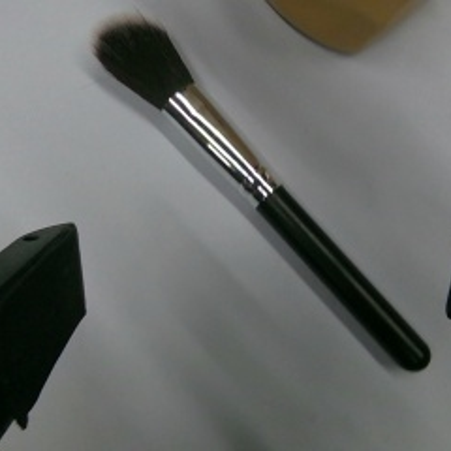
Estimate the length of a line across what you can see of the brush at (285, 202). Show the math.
Physical span ≈ 14.8 cm
Edge pixels: (110, 25), (427, 346)
Apparent span = √((427 - 110)² + (346 - 25)²) = 451 px
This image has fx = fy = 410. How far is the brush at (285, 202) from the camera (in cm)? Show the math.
Depth = focal length · physical span / apparent span = 410 · 14.8 / 451 = 13.5 cm
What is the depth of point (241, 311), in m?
0.139
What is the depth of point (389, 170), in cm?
14.5
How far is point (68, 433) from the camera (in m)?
0.134
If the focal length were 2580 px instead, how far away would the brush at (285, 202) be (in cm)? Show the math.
Depth = focal length · physical span / apparent span = 2580 · 14.8 / 451 = 84.7 cm
